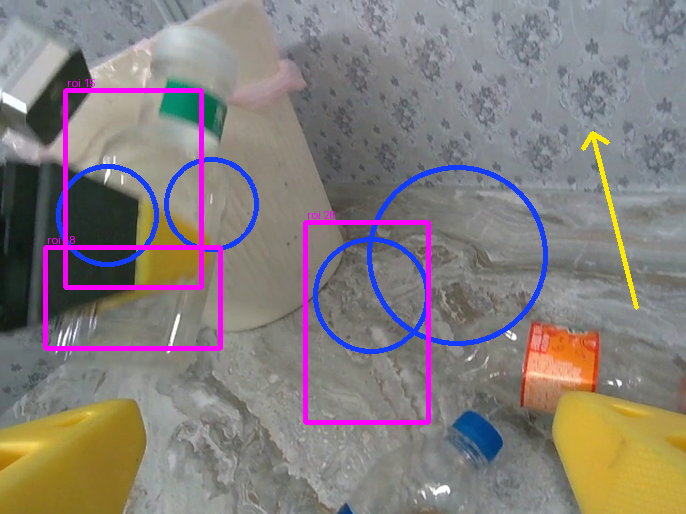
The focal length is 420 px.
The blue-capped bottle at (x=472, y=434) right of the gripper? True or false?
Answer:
True
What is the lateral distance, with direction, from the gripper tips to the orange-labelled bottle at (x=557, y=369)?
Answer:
0.133 m to the right
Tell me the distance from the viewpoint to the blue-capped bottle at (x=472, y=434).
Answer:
0.254 m
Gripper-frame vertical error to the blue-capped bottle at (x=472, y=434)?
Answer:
0.134 m down
